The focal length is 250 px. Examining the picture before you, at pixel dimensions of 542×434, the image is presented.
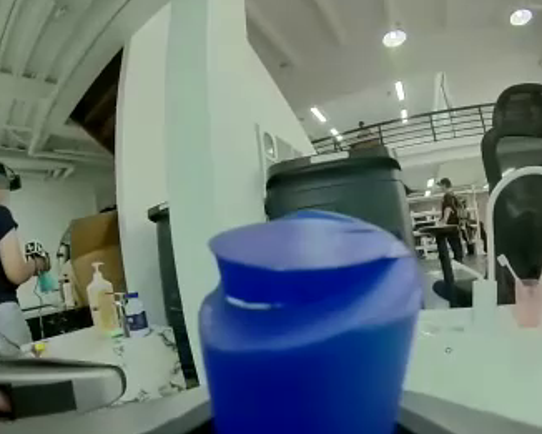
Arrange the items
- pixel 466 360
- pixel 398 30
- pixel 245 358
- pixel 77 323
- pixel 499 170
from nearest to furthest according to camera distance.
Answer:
1. pixel 245 358
2. pixel 466 360
3. pixel 499 170
4. pixel 77 323
5. pixel 398 30

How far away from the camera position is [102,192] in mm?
3872

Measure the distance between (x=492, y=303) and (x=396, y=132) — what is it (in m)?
6.590

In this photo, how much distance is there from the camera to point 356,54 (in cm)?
536.7

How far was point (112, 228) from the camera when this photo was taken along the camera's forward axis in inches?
58.42

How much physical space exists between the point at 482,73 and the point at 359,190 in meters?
6.785

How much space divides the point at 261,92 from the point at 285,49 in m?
3.736

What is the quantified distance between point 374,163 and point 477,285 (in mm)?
532

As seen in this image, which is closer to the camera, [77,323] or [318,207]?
[318,207]

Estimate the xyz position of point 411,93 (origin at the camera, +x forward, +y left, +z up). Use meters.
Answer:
(5.624, -3.453, 3.254)

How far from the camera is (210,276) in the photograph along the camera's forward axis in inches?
28.44

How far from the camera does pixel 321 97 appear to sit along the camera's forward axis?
6.551 metres

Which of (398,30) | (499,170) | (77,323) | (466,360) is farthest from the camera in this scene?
(398,30)

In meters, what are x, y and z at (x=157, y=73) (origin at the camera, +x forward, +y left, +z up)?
(1.740, 0.853, 1.074)

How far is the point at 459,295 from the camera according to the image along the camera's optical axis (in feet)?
2.651

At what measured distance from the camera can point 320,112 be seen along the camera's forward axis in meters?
6.931

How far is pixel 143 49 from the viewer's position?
166.9 cm

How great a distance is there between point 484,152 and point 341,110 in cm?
669.1

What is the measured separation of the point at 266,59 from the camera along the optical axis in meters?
5.975

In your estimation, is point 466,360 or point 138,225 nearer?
point 466,360

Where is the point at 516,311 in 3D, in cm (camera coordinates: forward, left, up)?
(40.0, -57.5, -20.4)

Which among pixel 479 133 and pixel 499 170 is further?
pixel 479 133

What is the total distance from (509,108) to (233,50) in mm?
983
